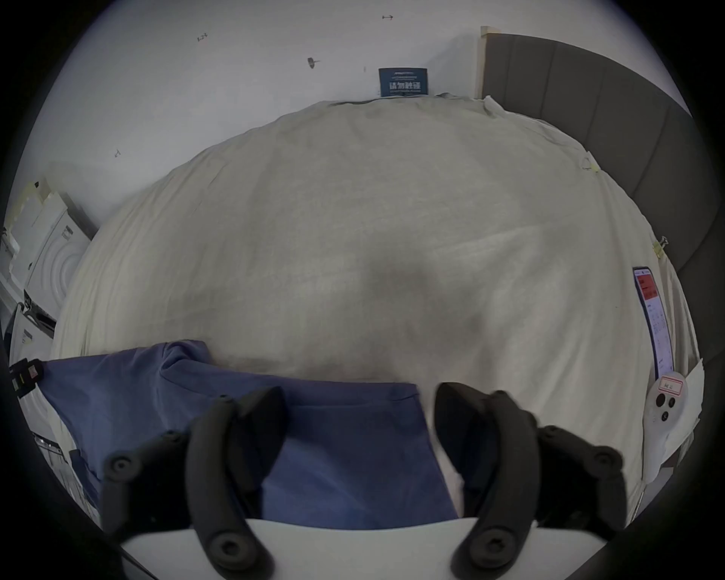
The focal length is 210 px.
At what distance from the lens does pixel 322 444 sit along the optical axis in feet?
0.318

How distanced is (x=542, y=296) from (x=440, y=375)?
0.102m

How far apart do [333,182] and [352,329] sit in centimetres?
17.1

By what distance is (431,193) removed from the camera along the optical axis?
0.191 meters

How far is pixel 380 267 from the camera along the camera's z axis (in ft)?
0.511

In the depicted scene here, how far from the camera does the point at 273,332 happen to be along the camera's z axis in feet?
0.467

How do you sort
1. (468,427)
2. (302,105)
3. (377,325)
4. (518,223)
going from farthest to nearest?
(302,105) > (518,223) > (377,325) > (468,427)

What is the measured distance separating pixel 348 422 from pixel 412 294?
90 millimetres

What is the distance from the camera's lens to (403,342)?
0.129m

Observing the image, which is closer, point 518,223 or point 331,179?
point 518,223

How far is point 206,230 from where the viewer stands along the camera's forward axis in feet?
0.715

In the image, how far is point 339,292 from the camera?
151 millimetres

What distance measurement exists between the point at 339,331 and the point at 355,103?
0.694m

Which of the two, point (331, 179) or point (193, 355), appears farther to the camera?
point (331, 179)

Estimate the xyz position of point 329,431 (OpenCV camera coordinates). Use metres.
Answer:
(-0.018, 0.077, 0.100)

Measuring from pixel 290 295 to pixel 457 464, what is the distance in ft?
0.489

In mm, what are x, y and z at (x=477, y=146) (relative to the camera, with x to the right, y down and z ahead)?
(168, -212, 239)

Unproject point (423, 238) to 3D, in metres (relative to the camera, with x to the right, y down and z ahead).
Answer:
(0.048, -0.041, 0.163)

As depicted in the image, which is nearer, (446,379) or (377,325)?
(446,379)

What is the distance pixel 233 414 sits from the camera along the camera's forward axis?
64mm

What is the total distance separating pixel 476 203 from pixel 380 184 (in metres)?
0.099

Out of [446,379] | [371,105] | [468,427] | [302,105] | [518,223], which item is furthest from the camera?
[302,105]

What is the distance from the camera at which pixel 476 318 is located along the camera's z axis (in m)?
0.128
